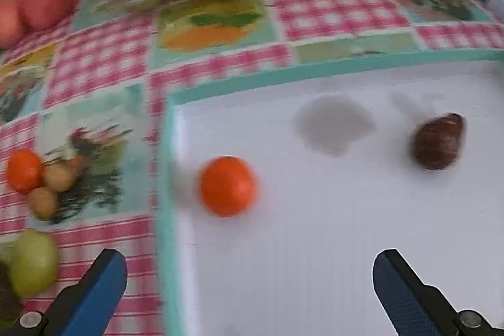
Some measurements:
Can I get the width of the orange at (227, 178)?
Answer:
Roughly 0.033 metres
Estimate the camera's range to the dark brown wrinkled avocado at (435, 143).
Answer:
Roughly 0.174 metres
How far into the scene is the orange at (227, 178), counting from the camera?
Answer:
Roughly 0.180 metres
